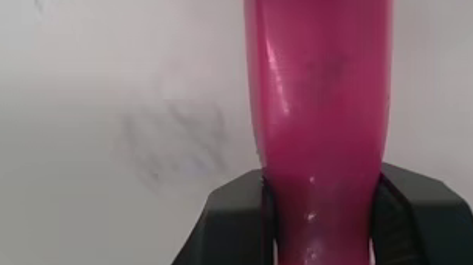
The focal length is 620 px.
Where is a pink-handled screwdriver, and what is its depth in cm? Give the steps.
Position in the image: (310, 31)
Edges: (253, 123), (386, 123)
Apparent span = 386 - 253 = 133 px
True span: about 1.9 cm
Depth = focal length * true span / apparent span = 620 * 1.9 / 133 = 8.9 cm
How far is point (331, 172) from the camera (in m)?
0.087
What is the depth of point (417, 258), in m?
0.069
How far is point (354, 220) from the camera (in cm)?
9.0
